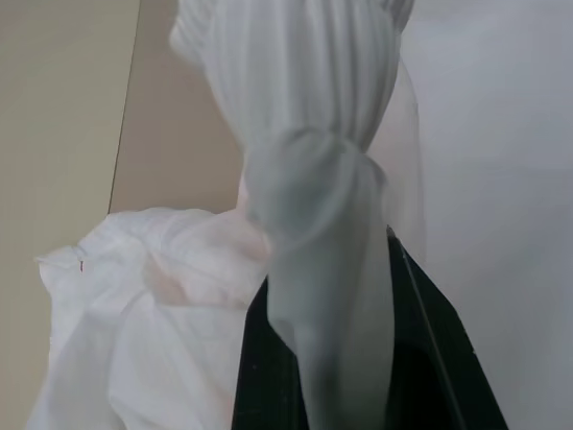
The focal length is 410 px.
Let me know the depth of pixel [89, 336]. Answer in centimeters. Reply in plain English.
19.0 cm.

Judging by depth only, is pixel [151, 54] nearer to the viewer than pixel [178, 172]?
No.

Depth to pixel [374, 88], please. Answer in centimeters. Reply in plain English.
Pixel [374, 88] sits about 6.6 cm away.

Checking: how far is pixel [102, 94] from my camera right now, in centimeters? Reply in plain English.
The camera is 34.5 cm from pixel [102, 94].

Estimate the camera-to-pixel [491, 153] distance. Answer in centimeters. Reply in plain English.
Estimated at 17.7 cm.

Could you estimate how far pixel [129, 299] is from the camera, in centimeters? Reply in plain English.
Its depth is about 18.4 cm.

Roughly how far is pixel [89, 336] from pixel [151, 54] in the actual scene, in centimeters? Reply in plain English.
They're about 23.4 cm apart.

